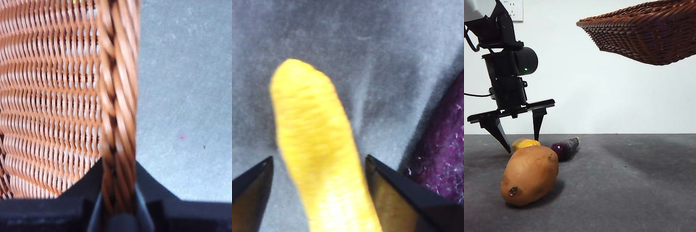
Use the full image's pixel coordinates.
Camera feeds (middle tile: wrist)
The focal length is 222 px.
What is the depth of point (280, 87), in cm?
11.5
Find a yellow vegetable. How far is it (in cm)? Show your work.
Pixel: (316, 157)
Endpoints: (285, 162), (354, 141)
Size in pixels = √((354 - 285)² + (162 - 141)²) = 72 px
Physical size ≈ 4.0 cm
Distance from the camera = focal length × physical size / size in pixels = 222 × 4.0 / 72 = 12.3 cm
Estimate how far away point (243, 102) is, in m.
0.14
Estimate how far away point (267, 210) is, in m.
0.16
